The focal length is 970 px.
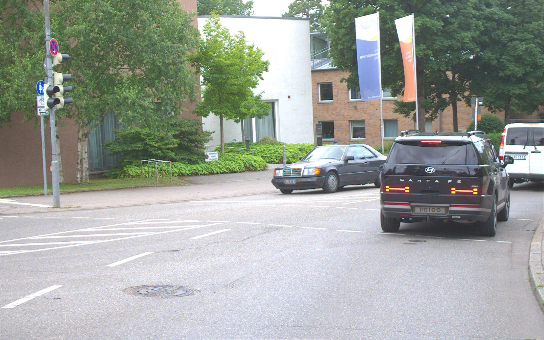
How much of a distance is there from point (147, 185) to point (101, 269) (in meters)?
18.2

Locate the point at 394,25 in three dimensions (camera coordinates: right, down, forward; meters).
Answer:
(6.15, -6.92, 47.93)

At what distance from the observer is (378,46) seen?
154ft

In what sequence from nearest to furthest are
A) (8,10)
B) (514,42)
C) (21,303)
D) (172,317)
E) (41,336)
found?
(41,336) → (172,317) → (21,303) → (8,10) → (514,42)

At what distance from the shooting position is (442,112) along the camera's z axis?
190ft

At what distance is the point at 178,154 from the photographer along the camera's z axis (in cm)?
3577

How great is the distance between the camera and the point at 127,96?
29.0 meters

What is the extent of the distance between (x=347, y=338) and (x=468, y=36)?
142ft

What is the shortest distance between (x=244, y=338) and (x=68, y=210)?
601 inches

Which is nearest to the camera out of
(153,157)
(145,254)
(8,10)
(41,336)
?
(41,336)

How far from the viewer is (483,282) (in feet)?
37.3

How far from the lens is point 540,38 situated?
51.1m

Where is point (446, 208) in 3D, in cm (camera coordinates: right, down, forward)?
(270, 63, 1484)

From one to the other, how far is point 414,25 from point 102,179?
18774mm

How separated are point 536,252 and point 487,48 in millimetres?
37895

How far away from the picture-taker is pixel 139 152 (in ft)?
118

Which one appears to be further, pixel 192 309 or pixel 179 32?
pixel 179 32

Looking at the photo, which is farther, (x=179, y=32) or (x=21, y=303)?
(x=179, y=32)

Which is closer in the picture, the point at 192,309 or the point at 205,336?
the point at 205,336

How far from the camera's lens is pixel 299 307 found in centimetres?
951

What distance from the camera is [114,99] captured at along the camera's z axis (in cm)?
2958

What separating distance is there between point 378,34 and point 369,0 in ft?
6.72

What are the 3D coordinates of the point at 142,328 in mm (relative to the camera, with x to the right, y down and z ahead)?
(-1092, 1375, 8289)
